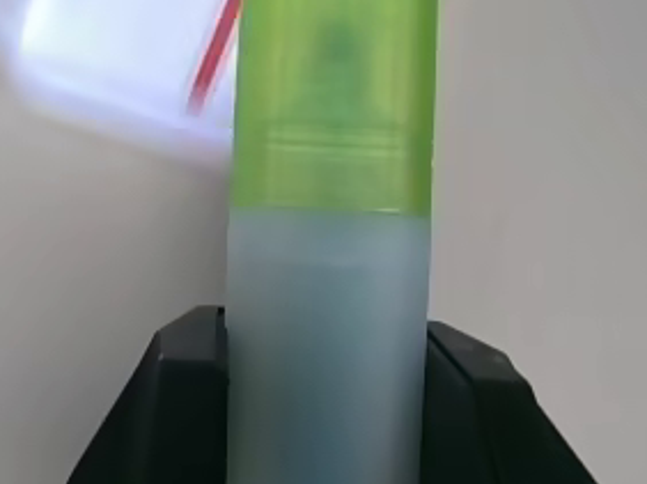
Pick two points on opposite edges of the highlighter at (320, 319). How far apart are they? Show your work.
True span ≈ 2.5 cm
Edges: (226, 316), (426, 324)
Apparent span = √((426 - 226)² + (324 - 316)²) = 200 px
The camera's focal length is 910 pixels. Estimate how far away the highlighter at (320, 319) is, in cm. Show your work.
Depth = focal length × true span / apparent span = 910 × 2.5 / 200 = 11.4 cm
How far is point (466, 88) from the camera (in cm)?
18.6
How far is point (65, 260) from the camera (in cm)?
18.5
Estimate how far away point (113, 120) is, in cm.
18.8
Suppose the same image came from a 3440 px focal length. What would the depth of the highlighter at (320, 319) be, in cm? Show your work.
Depth = focal length × true span / apparent span = 3440 × 2.5 / 200 = 43.0 cm
